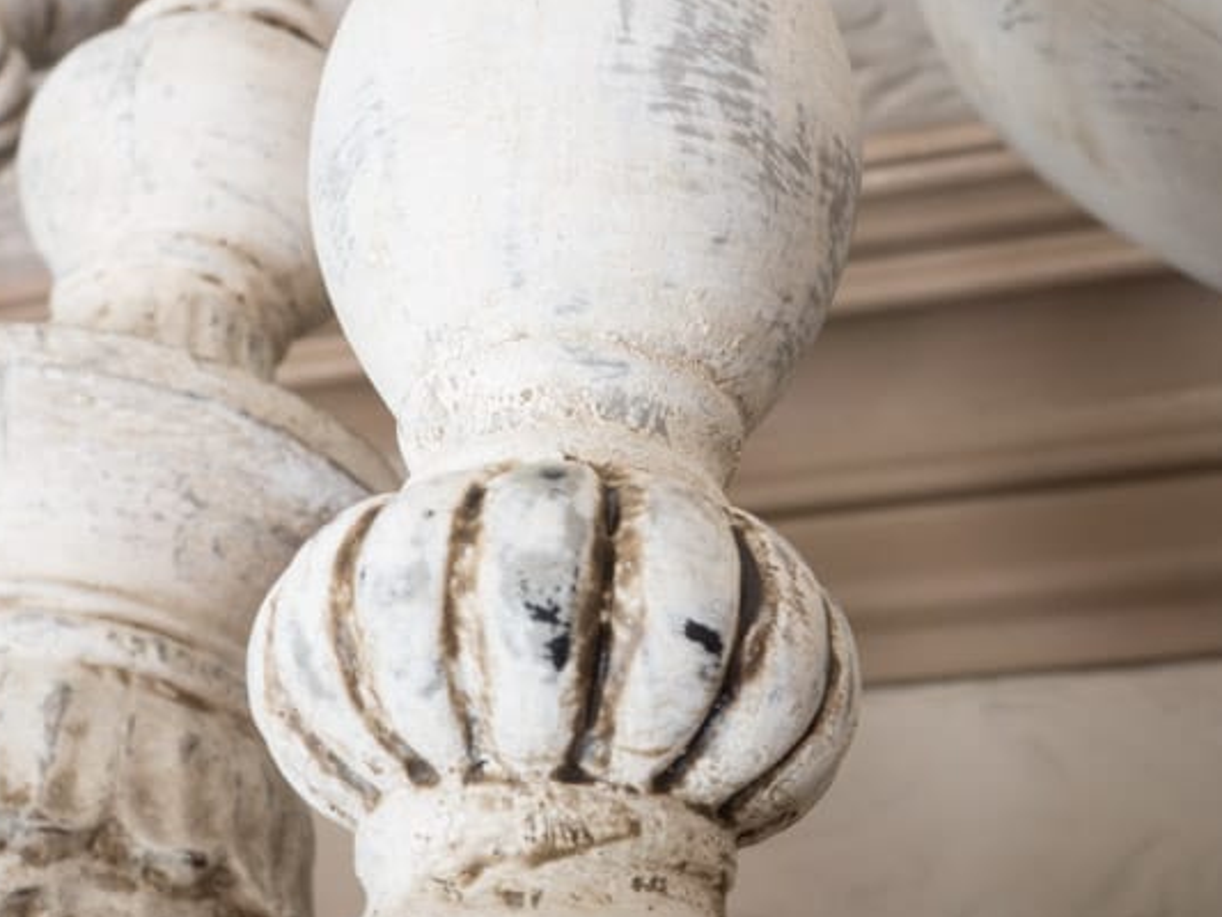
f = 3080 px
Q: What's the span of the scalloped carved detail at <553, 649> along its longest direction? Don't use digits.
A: Seven centimetres
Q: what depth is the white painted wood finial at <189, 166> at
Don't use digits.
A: Fifty-seven centimetres
